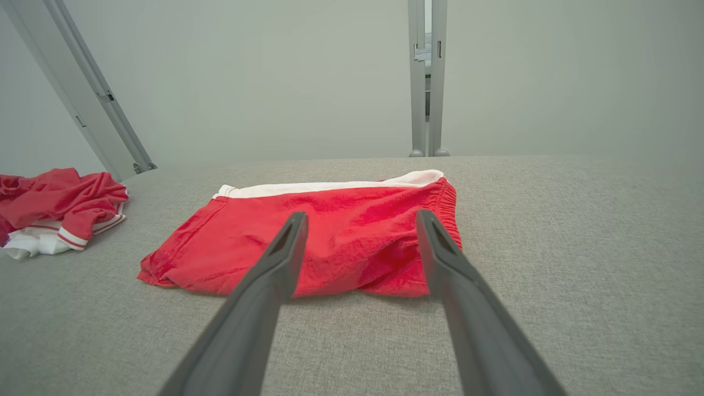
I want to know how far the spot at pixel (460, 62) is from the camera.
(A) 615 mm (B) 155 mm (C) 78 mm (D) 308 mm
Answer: A
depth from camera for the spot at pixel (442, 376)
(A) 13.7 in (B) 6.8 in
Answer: B
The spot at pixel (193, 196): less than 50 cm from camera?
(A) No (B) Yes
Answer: B
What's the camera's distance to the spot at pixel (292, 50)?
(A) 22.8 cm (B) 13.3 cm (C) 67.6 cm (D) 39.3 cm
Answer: C
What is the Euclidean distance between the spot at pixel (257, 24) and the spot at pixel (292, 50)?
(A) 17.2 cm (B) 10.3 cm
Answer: B
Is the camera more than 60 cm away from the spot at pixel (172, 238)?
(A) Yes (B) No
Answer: B
